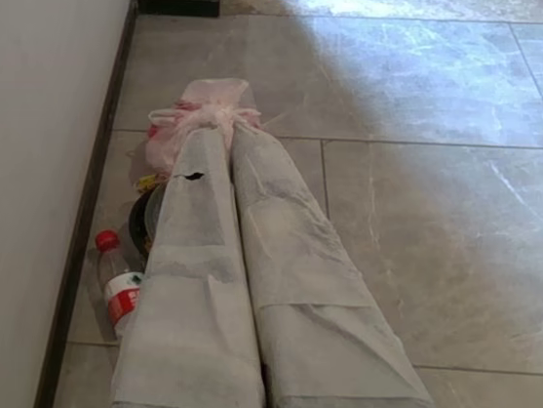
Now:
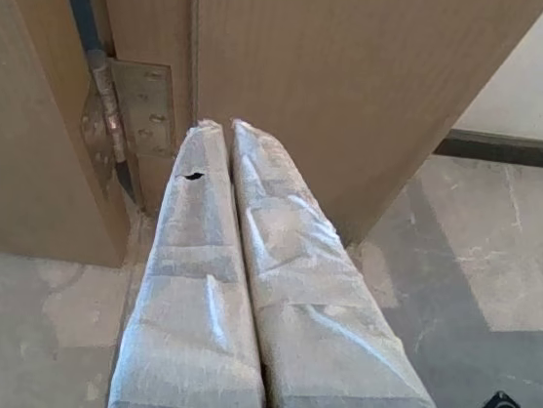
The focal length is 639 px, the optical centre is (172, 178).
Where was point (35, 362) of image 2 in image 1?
out of view
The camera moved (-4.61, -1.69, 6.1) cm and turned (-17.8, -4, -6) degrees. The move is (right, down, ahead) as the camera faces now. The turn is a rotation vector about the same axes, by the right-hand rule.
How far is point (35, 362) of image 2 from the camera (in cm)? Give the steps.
Same point in image 1: out of view, so can't triangulate
Depth by eye ≈ 69.5 cm
